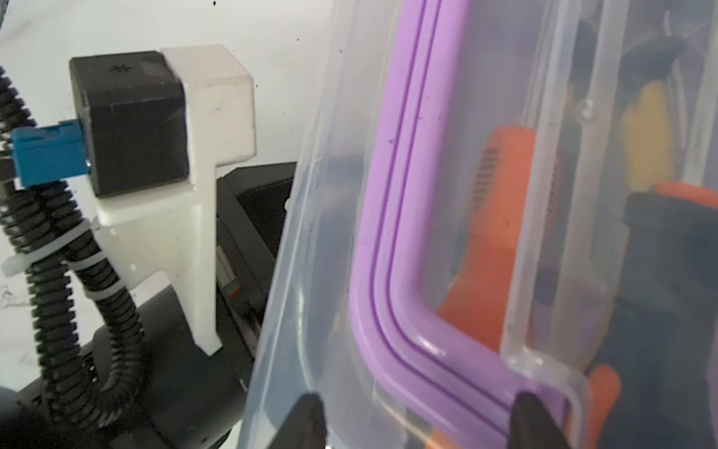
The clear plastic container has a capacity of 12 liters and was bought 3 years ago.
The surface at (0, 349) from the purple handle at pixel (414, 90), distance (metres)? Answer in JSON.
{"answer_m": 0.492}

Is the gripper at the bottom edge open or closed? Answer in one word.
Open

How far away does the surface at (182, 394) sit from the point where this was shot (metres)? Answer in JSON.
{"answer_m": 0.203}

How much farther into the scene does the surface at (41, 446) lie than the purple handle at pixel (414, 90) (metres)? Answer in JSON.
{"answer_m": 0.061}

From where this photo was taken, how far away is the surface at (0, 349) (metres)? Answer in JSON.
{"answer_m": 0.488}

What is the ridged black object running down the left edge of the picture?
It is a flexible corrugated cable sleeve.

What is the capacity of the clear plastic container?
12 liters

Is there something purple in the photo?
Yes, there is.

